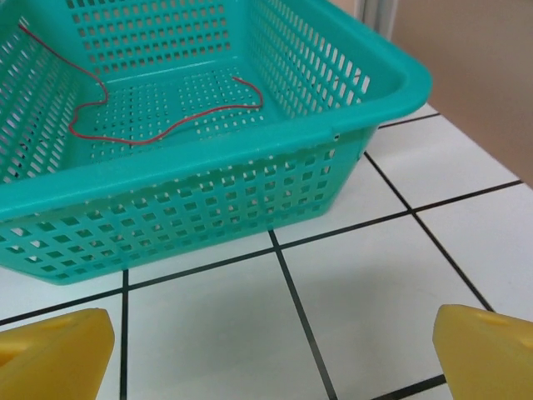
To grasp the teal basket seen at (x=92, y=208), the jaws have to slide left.
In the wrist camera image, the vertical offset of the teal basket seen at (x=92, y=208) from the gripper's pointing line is 6 mm up.
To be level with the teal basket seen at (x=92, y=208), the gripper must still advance 60 mm.
